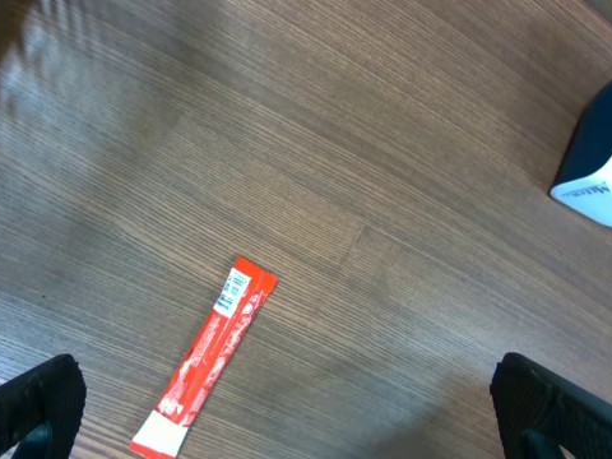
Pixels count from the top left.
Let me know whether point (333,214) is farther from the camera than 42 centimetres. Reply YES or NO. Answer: NO
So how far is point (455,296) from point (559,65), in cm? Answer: about 23 centimetres
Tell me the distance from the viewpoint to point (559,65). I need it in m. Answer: about 0.39 metres
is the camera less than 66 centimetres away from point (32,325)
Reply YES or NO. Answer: YES
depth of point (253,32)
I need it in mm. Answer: about 314 millimetres
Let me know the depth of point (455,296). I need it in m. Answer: about 0.36 metres
